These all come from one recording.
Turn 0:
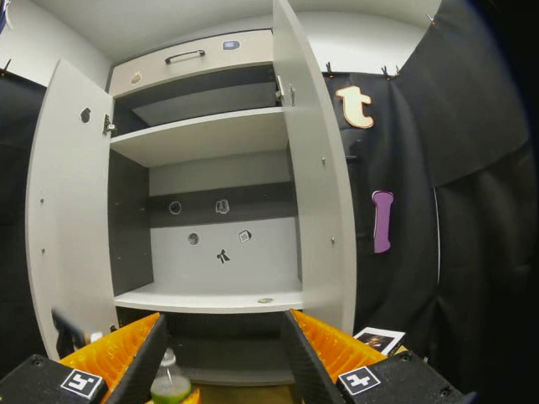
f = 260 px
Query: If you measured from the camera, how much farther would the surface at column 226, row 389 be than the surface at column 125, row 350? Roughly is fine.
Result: In this image, the surface at column 226, row 389 is behind the surface at column 125, row 350 by roughly 361 millimetres.
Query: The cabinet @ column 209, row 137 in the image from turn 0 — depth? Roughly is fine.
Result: The cabinet @ column 209, row 137 in the image from turn 0 appears at a camera distance of 645 millimetres.
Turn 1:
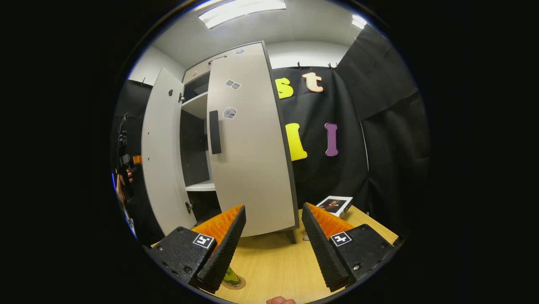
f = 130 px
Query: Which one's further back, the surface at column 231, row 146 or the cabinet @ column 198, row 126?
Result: Seen from the camera, of the surface at column 231, row 146 and the cabinet @ column 198, row 126 the further one is the cabinet @ column 198, row 126.
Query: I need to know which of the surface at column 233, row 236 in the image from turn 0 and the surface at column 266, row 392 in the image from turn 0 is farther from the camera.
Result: Comparing the surface at column 233, row 236 in the image from turn 0 with the surface at column 266, row 392 in the image from turn 0, the object at greater depth is the surface at column 233, row 236 in the image from turn 0.
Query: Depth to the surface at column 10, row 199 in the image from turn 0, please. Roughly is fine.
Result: Relative to the camera, the surface at column 10, row 199 in the image from turn 0 sits at a depth of 484 millimetres.
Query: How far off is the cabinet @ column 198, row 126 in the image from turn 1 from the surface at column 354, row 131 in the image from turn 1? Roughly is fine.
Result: The distance separating the surface at column 354, row 131 in the image from turn 1 and the cabinet @ column 198, row 126 in the image from turn 1 is roughly 1098 millimetres.
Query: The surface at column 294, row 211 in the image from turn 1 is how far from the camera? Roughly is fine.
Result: Measured from the camera, the surface at column 294, row 211 in the image from turn 1 is 360 millimetres away.
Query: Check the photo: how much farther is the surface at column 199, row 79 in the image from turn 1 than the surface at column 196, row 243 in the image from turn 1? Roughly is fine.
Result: Compared with the surface at column 196, row 243 in the image from turn 1, the surface at column 199, row 79 in the image from turn 1 is farther from the lens by 410 millimetres.
